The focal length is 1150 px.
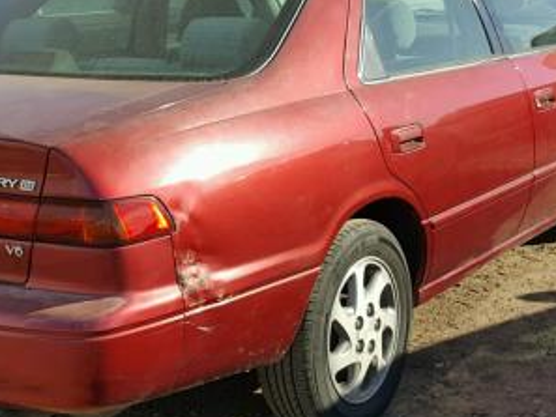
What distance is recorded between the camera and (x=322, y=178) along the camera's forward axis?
3337 mm

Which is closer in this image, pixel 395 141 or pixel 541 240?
pixel 395 141

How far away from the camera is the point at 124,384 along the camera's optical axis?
9.30 feet

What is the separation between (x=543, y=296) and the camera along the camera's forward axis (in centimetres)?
501

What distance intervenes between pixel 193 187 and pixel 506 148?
1707 mm

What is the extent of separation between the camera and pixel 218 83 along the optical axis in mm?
3303

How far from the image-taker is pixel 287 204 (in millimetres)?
3212

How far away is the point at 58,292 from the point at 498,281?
9.34ft

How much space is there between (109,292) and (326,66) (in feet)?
3.68

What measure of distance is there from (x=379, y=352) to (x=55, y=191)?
1396 mm

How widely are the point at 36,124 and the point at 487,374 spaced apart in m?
2.02

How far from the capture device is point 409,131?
12.2 ft

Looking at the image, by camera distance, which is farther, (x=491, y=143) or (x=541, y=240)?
(x=541, y=240)

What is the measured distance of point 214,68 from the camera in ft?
11.3

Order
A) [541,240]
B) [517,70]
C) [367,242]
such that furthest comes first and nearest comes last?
[541,240] > [517,70] > [367,242]

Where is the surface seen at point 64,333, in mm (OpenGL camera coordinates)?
(-514, -303, -2751)

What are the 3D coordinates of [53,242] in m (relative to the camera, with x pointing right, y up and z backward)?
(-0.55, -0.08, -2.81)

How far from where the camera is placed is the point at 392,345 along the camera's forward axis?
12.5ft

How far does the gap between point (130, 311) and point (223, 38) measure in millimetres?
1133

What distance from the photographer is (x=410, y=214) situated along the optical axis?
3.82m

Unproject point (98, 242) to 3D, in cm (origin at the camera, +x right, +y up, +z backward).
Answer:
(-44, -8, -278)

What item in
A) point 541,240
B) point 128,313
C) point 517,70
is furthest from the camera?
point 541,240

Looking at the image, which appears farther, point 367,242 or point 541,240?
point 541,240
